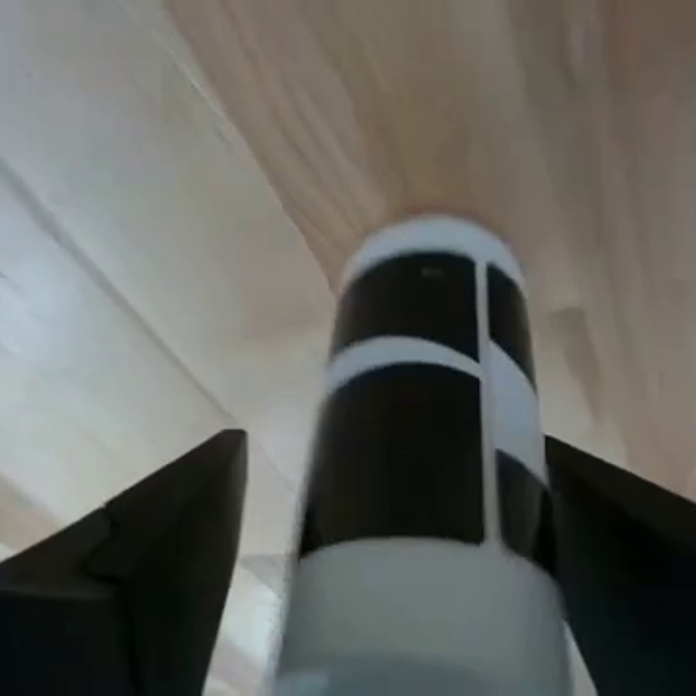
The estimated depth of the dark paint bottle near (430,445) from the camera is 76 millimeters.
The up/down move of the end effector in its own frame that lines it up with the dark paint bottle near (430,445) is 18 millimeters up.
